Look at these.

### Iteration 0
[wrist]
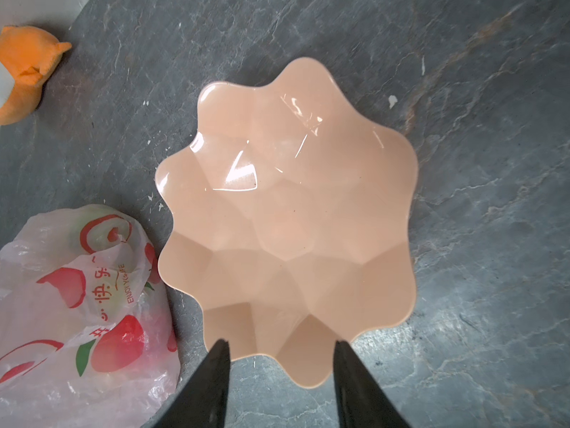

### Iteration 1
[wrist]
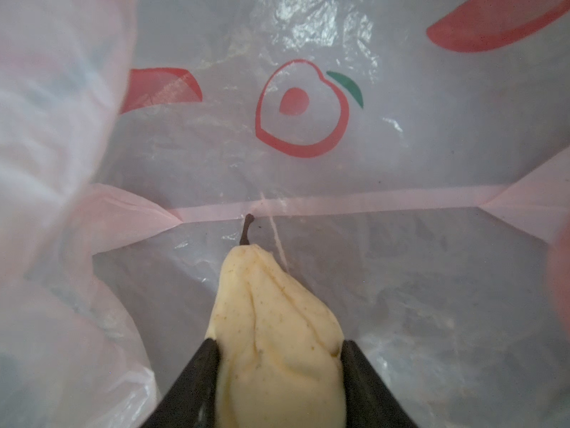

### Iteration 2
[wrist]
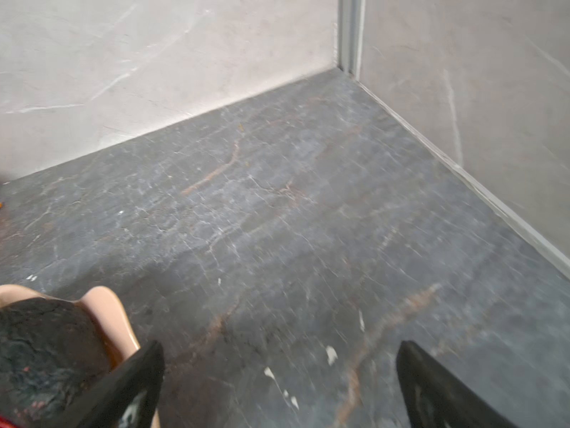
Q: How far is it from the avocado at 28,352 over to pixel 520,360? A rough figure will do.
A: 30 centimeters
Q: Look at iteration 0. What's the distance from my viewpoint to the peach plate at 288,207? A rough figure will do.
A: 26 centimeters
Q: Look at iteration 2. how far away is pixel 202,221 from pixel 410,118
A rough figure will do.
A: 34 centimeters
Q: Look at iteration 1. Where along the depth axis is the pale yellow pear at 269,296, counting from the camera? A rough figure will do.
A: 9 centimeters
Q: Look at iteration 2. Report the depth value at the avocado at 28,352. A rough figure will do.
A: 13 centimeters
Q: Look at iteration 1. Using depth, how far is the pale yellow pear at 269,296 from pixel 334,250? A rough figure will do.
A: 5 centimeters
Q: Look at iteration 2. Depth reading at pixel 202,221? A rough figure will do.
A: 27 centimeters
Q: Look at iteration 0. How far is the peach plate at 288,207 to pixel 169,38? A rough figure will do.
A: 28 centimeters
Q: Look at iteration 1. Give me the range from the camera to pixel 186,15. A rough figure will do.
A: 14 centimeters
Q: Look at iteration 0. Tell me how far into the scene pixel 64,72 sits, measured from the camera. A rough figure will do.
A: 43 centimeters
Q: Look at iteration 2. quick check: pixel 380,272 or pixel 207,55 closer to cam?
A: pixel 380,272
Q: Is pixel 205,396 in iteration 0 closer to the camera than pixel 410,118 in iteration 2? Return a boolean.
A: true
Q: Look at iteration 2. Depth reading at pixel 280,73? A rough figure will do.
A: 44 centimeters
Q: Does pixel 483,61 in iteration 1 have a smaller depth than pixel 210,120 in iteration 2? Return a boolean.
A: true
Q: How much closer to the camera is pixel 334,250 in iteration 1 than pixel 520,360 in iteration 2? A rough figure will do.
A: 3 centimeters
